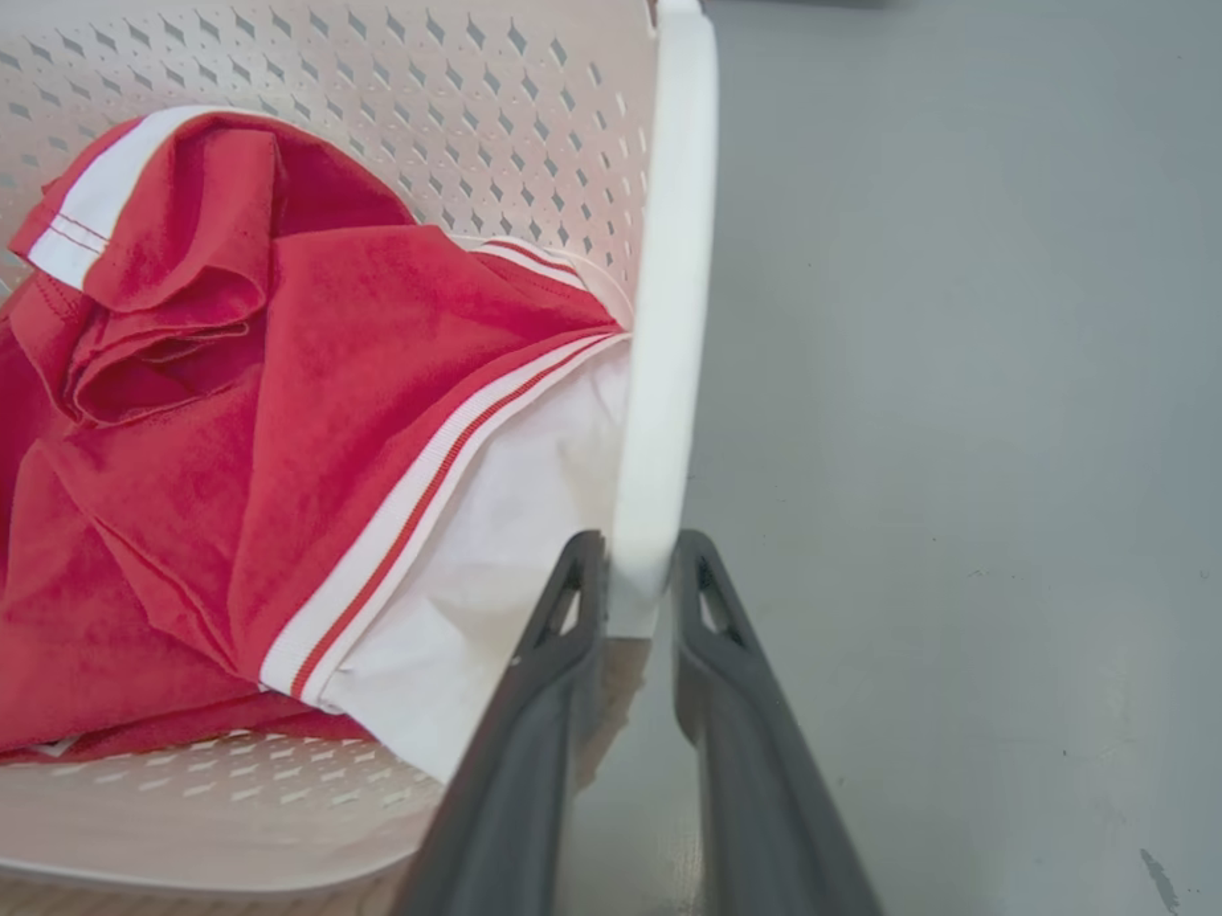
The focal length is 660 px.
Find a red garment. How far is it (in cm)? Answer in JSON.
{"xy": [242, 377], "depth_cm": 18.6}
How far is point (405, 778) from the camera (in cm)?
15.7
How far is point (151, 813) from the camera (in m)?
0.139
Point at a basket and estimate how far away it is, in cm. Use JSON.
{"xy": [485, 73], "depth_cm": 17.8}
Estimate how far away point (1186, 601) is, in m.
0.207
